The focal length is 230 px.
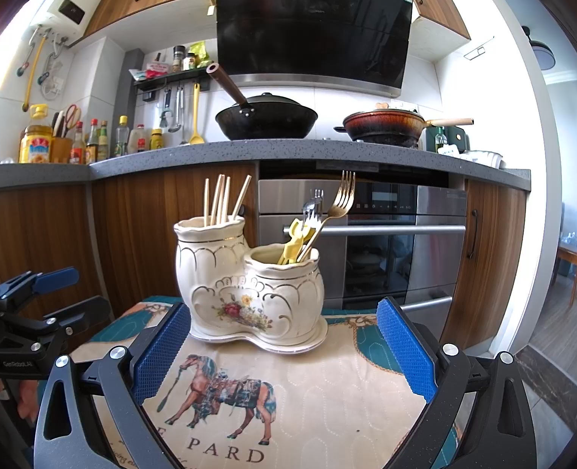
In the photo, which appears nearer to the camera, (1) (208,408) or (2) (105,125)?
(1) (208,408)

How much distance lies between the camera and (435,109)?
99.9 centimetres

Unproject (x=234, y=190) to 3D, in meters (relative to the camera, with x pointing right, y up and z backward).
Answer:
(-0.115, 0.096, -0.488)

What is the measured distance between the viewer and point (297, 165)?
56.7cm

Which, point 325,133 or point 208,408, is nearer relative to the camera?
point 208,408

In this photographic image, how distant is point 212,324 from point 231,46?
1.079m

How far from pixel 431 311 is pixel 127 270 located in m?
0.877

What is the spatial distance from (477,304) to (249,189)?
0.852 metres

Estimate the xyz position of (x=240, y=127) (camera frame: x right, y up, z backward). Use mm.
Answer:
(-147, 333, -660)

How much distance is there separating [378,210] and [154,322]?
1.662ft

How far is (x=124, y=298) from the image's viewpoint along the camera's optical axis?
0.518 m

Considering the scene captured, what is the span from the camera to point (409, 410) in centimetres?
14.4

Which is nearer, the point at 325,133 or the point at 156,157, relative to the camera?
the point at 156,157

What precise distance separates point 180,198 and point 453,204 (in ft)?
2.319

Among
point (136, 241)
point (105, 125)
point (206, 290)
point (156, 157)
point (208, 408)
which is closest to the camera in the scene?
point (208, 408)

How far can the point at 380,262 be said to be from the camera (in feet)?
1.796

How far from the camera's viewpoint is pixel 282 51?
80.3cm

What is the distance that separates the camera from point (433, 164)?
0.476 m

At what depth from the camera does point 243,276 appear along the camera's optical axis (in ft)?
0.771

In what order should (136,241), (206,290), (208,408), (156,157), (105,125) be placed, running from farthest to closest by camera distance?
1. (105,125)
2. (136,241)
3. (156,157)
4. (206,290)
5. (208,408)

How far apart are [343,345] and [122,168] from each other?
1.862 feet

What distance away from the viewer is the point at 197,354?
0.782ft

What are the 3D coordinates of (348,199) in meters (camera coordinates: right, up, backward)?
(0.073, 0.042, -0.271)
